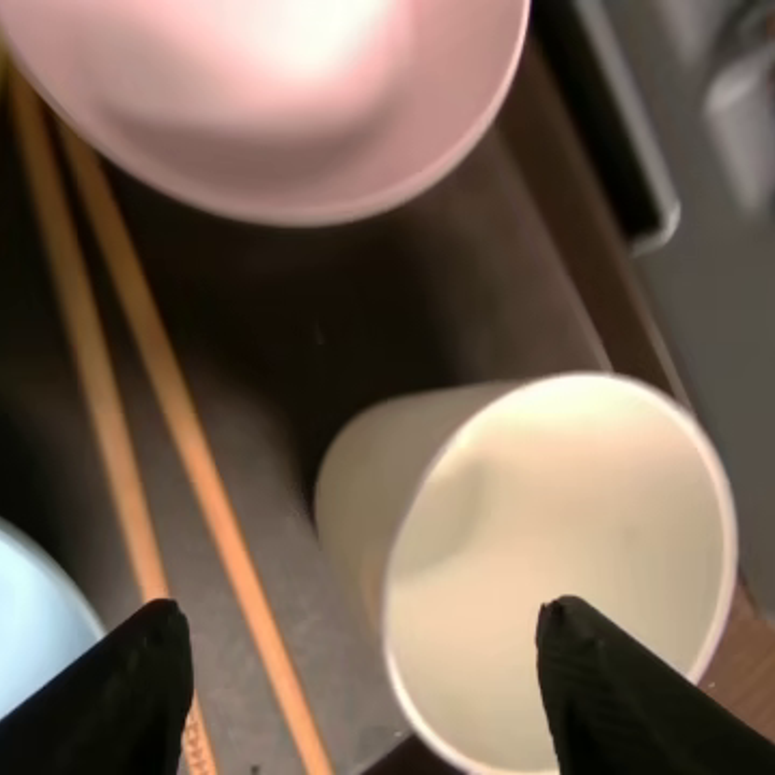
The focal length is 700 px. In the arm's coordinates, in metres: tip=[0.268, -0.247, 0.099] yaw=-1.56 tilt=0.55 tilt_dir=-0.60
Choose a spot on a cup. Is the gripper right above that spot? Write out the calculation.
Cup: pixel (603, 519)
Spot straight below the gripper: (228, 505)
Gap right in the image: about 0.082 m
Gap up in the image: about 0.002 m
Image right, in the arm's axes = (cos(yaw), sin(yaw)) = (cos(-1.56), sin(-1.56)) = (0.011, -1.000)
Image up, in the arm's axes = (-sin(yaw), cos(yaw)) = (1.000, 0.011)
Move = gap right * image right + gap up * image up = 0.082 * (0.011, -1.000) + 0.002 * (1.000, 0.011) = (0.003, -0.082) m
Target = tip + move = (0.268, -0.247) + (0.003, -0.082) = (0.271, -0.329) m
Length of the move = sqrt(0.003^2 + (-0.082)^2) = 0.082 m
Lined up (within 0.02 m)? 0.082 >= 0.02, so no
